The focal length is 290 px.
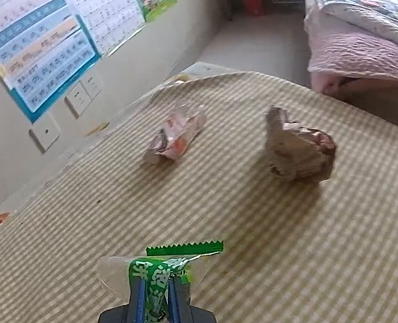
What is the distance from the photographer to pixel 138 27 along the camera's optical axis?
3.900ft

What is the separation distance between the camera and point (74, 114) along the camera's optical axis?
89.2 cm

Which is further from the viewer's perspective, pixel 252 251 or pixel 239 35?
pixel 239 35

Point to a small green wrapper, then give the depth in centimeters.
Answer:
(158, 275), 11.0 centimeters

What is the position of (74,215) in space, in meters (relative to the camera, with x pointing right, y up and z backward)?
(-0.154, -0.064, -0.336)

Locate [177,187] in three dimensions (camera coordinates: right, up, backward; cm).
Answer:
(-2.4, -2.9, -32.9)

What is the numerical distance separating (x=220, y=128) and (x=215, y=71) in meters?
0.179

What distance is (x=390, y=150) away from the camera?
0.297 metres

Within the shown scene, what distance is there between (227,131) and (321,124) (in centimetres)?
12.4

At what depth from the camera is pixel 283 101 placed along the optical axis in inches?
16.01

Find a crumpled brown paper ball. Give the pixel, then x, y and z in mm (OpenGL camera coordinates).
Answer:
[296,153], at (91, 10, -265)

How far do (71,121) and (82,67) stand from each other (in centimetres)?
19.7

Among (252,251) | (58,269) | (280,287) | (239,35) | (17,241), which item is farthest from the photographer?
(239,35)

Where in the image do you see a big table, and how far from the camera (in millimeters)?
[320,275], 217 millimeters

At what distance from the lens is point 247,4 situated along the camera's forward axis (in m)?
2.128

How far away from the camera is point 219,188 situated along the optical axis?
1.030 feet

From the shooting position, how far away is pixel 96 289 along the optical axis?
0.252 m

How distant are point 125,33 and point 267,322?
117.5 cm

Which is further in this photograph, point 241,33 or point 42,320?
point 241,33

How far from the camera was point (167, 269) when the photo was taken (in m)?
0.112
